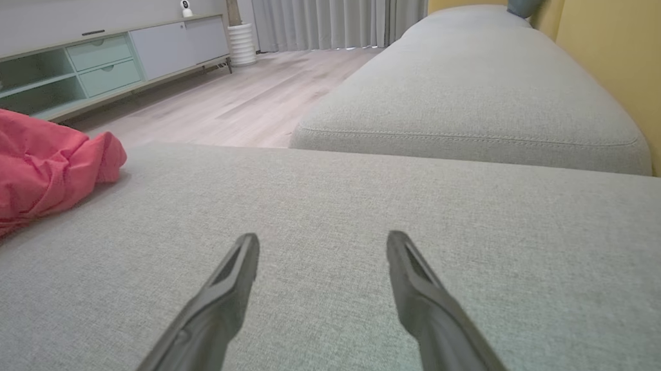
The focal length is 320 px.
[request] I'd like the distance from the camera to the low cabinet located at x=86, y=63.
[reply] Roughly 186.2 cm.
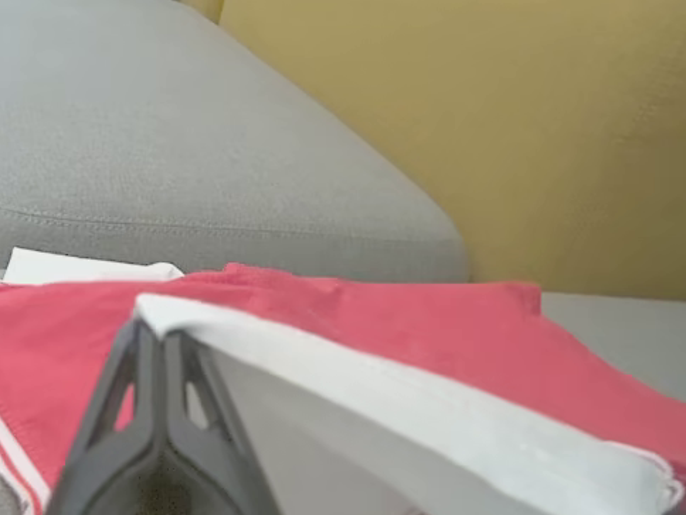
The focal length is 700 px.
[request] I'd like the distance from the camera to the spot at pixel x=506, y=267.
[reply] Roughly 83.5 cm.
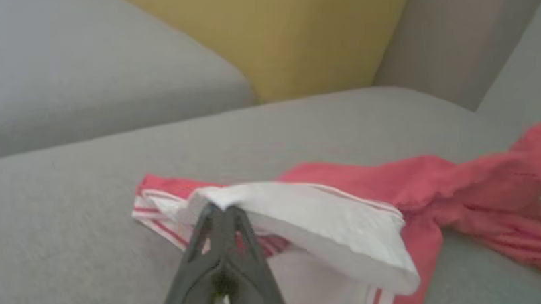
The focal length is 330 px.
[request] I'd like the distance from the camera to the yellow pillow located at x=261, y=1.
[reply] Roughly 68.4 cm.
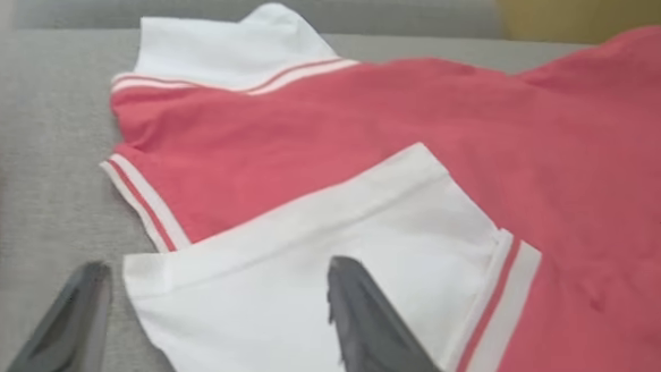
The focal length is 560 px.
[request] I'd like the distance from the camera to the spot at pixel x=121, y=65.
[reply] Roughly 32.1 cm.
